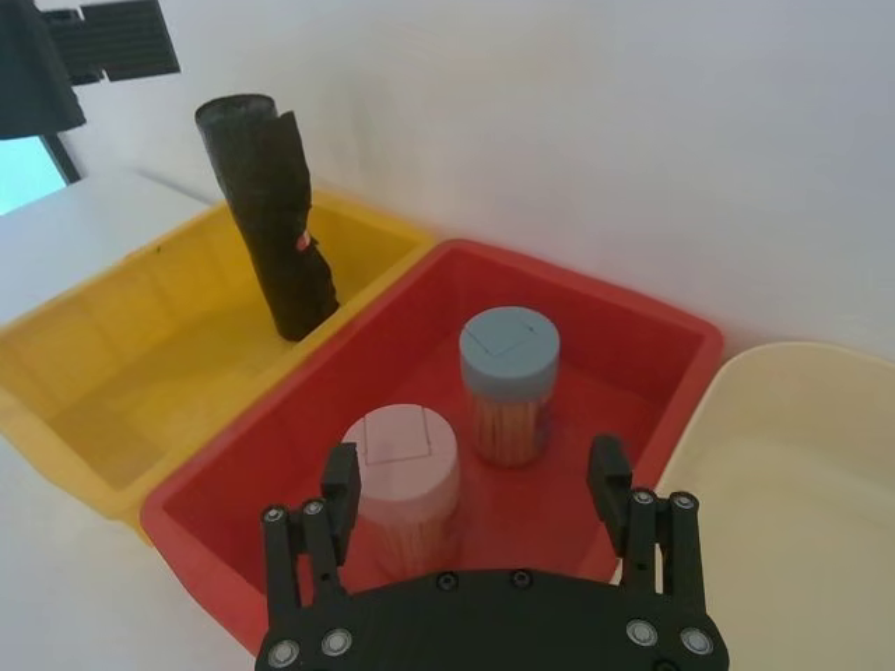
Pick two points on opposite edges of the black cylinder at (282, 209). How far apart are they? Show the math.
Physical size ≈ 4.8 cm
Edges: (238, 226), (311, 199)
Size in the image = √((311 - 238)² + (226 - 199)²) = 78 px
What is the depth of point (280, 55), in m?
0.390
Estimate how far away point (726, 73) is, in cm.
23.9
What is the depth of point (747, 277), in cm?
28.8
